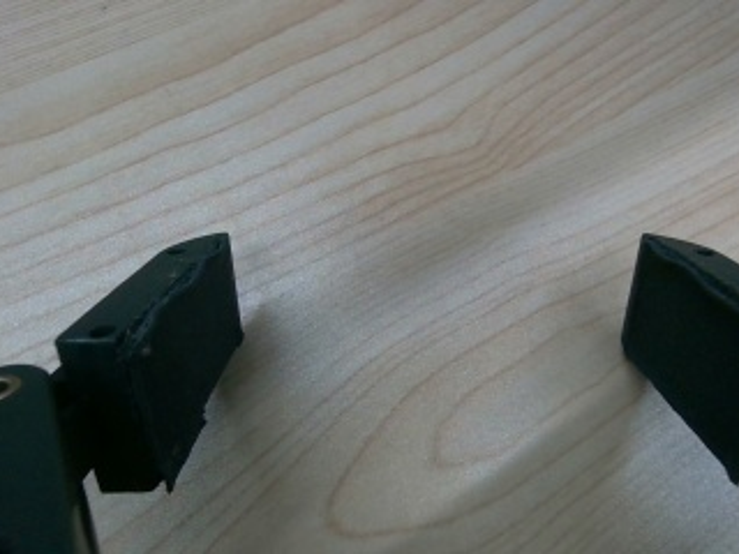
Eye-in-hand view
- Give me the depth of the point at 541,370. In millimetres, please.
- I'd say 99 millimetres.
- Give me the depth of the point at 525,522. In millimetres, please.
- I'd say 88 millimetres.
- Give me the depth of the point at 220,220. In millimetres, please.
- I'd say 116 millimetres.
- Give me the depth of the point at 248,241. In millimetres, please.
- I'd say 114 millimetres.
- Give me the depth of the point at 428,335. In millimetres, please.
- I'd say 103 millimetres.
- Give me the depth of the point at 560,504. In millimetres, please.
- I'd say 89 millimetres.
